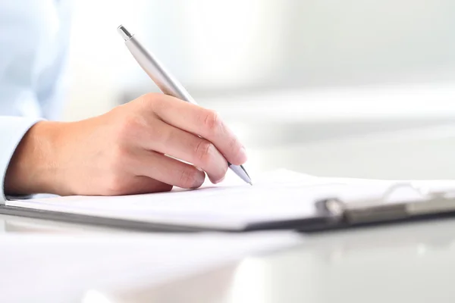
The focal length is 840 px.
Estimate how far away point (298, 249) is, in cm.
38.2
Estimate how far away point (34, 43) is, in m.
0.729
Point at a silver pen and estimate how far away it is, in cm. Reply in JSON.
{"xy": [165, 81], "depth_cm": 54.7}
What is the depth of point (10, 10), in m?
0.710
